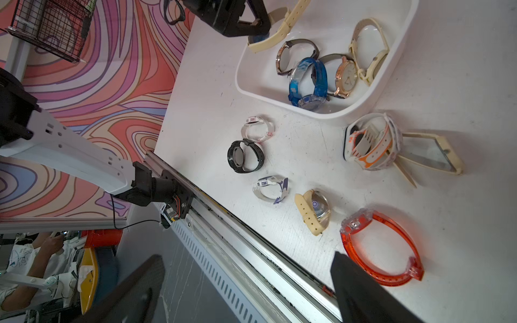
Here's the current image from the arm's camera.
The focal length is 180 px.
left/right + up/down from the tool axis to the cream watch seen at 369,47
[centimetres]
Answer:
Right: 16.6 cm; up: 10.9 cm.
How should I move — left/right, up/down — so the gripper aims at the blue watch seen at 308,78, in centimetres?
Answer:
Right: 9.6 cm; up: 6.7 cm.
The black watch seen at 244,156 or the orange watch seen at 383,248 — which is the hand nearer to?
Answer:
The orange watch.
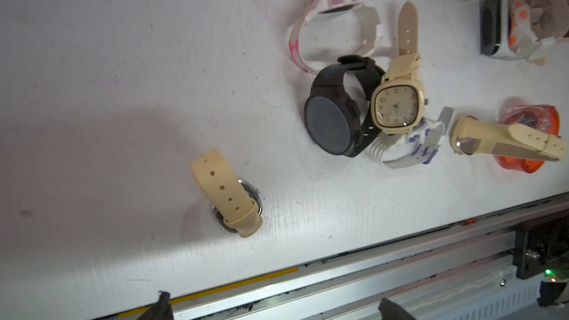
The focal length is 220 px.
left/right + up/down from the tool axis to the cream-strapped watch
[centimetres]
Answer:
Left: 2.0 cm; up: 4.2 cm.
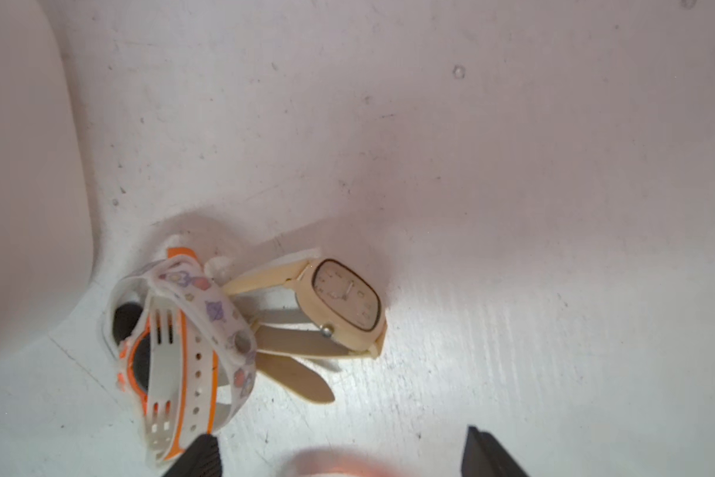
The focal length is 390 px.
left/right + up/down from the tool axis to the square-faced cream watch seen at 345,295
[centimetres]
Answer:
Left: 0.4 cm; up: 0.5 cm.
